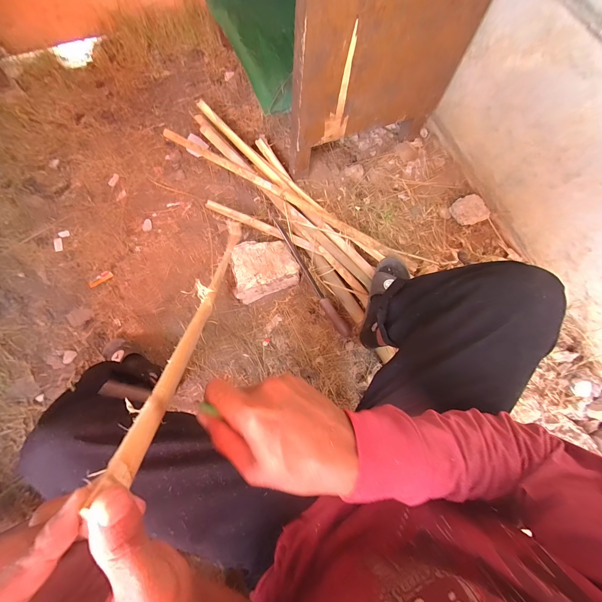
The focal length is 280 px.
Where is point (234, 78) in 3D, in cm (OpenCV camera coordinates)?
(-27.8, -92.6, 114.5)

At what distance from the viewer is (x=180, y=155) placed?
1034 millimetres

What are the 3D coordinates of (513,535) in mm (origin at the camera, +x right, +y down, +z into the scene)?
(176, 195, 229)

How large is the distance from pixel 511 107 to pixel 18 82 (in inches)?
70.84

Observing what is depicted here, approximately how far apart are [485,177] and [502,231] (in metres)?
0.193

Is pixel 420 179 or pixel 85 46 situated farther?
pixel 85 46

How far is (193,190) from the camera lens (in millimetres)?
1000

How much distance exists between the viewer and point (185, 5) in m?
1.202

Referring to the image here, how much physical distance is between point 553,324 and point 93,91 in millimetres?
1662

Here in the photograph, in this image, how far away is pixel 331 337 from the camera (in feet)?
2.790

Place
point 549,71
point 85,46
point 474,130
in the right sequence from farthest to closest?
point 85,46, point 474,130, point 549,71

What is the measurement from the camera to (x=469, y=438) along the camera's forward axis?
0.252 meters

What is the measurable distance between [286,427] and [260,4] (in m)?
1.458

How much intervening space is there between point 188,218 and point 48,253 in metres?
0.471

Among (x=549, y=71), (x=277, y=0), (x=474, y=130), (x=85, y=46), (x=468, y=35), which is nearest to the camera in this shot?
(x=549, y=71)

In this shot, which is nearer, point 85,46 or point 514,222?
point 514,222

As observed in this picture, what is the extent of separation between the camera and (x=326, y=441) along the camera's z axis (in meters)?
0.198

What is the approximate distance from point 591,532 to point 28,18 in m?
2.005

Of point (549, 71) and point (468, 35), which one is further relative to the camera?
point (468, 35)

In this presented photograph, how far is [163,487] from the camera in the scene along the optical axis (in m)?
0.332

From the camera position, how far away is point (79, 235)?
94.5cm

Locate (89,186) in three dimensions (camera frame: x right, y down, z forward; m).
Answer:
(-0.767, -0.415, 1.000)

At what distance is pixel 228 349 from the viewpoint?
2.723ft
